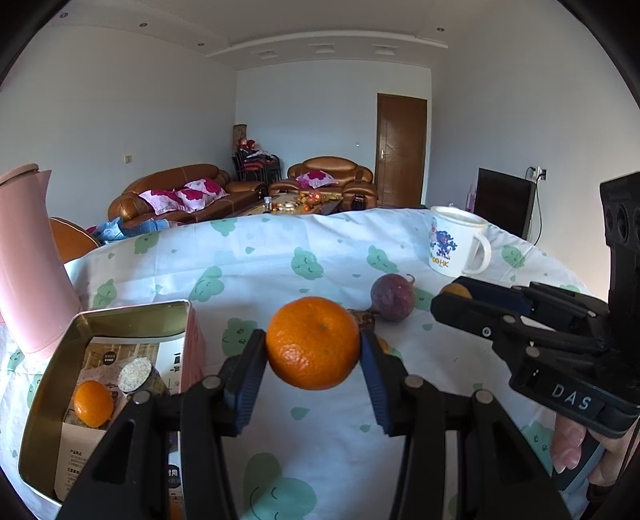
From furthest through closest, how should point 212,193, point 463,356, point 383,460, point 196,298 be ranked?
point 212,193
point 196,298
point 463,356
point 383,460

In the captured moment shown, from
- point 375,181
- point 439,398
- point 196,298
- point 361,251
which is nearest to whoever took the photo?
point 439,398

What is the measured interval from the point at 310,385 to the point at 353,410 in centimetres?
9.0

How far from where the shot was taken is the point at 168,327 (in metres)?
0.212

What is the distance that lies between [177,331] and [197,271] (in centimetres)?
12.3

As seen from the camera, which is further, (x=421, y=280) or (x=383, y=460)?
(x=421, y=280)

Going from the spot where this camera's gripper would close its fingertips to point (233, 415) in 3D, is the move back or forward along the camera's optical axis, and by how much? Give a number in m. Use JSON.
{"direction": "back", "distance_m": 0.065}

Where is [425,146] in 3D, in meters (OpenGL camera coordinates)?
(1.957, 2.220, -3.513)

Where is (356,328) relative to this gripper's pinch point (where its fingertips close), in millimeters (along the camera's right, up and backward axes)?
(21, 9, 19)

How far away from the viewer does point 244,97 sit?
3.593 m

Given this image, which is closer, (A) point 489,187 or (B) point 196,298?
(B) point 196,298

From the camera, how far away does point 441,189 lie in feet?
10.502

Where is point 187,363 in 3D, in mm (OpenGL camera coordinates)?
(-87, -62, -145)

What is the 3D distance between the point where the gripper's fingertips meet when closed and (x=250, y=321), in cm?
14.0

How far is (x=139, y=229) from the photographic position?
123.8 cm

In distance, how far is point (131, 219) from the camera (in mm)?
1800

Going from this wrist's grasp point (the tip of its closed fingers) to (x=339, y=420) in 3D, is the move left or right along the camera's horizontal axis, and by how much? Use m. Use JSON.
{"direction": "right", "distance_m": 0.019}

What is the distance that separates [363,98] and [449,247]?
4.258m

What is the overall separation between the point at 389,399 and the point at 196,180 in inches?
132.66

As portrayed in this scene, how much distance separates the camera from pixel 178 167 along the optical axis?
2759 millimetres

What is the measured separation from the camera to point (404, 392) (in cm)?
7.2

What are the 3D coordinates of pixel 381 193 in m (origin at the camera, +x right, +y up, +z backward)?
(1.215, 1.425, -4.035)

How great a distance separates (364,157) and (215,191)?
253.4cm

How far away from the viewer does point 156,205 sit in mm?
1918

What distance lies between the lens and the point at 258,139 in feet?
12.954

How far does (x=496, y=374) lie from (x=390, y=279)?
152mm
